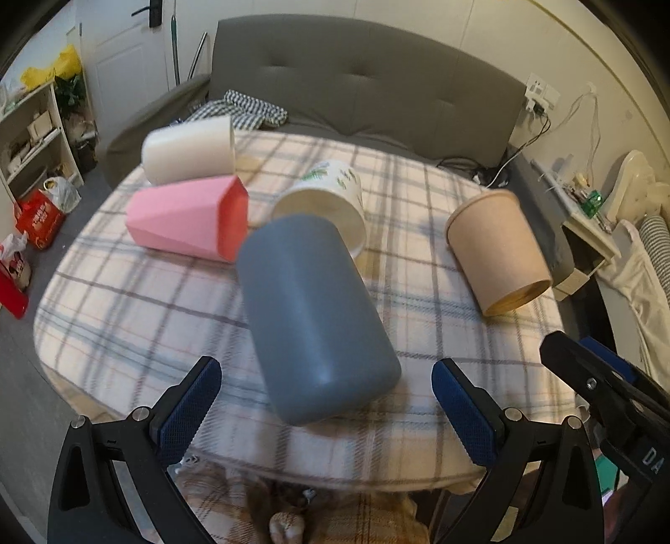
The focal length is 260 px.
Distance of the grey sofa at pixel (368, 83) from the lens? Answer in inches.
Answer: 25.4
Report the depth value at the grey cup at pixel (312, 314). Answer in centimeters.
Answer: 11.4
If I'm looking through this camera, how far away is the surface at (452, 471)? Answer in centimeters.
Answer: 13.0
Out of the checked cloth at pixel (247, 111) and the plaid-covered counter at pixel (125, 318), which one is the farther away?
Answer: checked cloth
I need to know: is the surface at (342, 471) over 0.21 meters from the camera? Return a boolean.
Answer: False
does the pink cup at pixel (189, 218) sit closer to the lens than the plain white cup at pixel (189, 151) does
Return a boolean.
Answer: True
